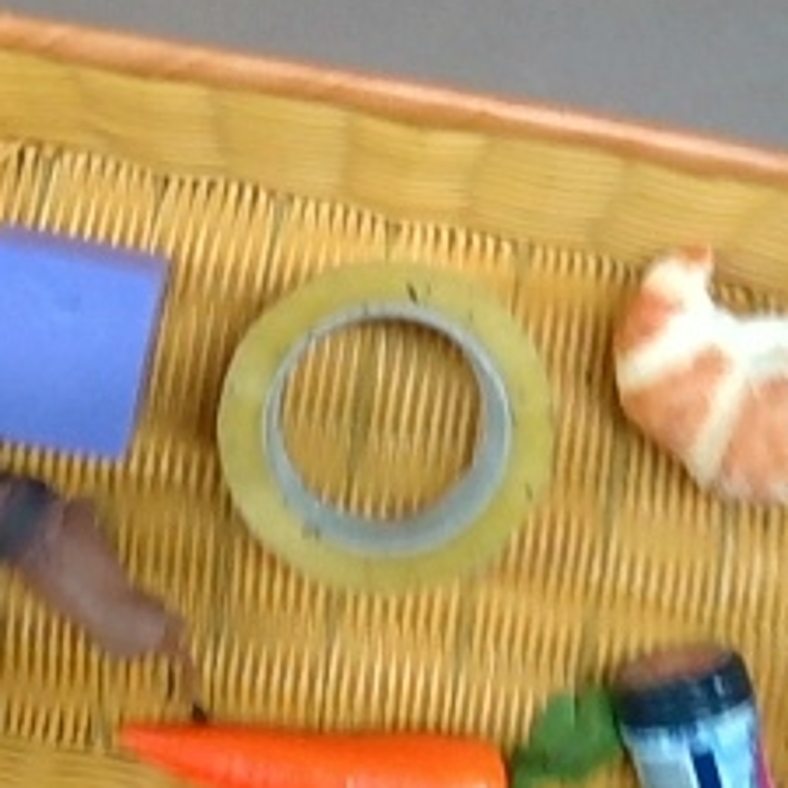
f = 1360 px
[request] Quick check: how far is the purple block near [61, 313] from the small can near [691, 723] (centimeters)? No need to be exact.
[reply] approximately 25 centimeters
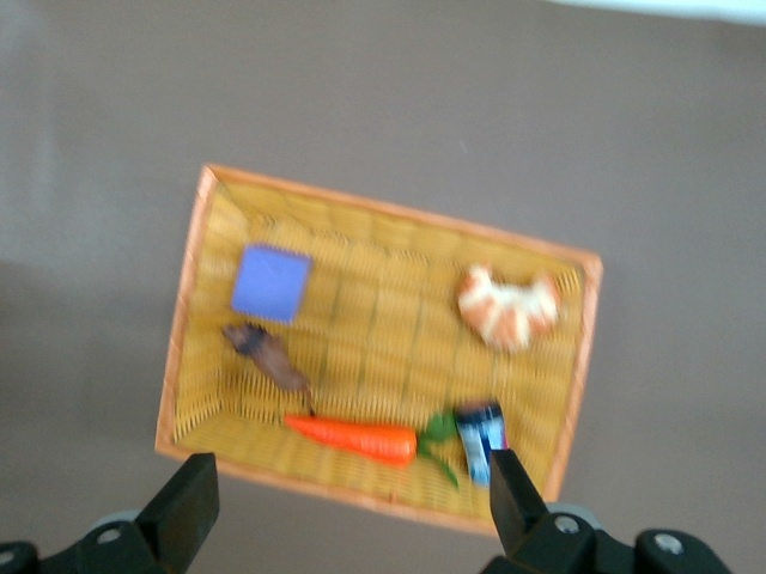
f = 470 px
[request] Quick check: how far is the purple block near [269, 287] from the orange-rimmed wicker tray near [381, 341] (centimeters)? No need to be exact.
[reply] approximately 14 centimeters
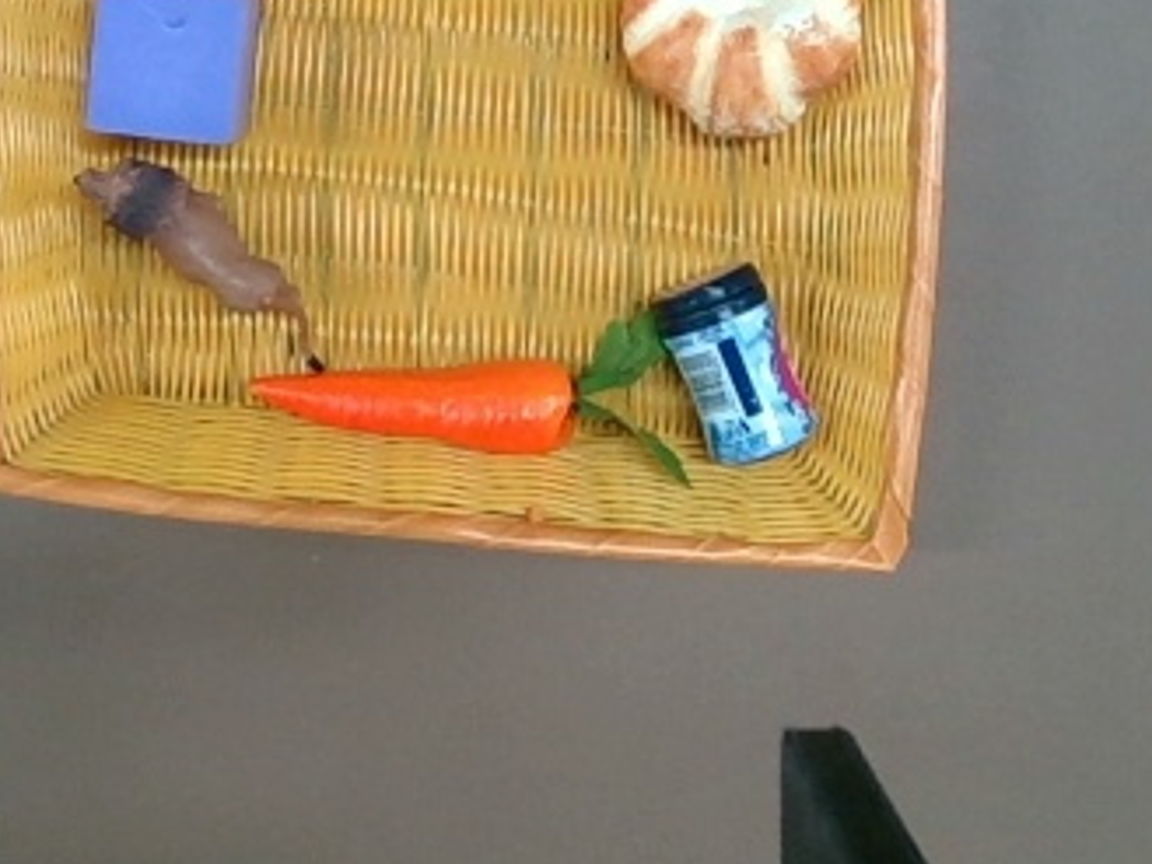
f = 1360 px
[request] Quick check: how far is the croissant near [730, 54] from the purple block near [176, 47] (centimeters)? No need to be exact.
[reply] approximately 22 centimeters
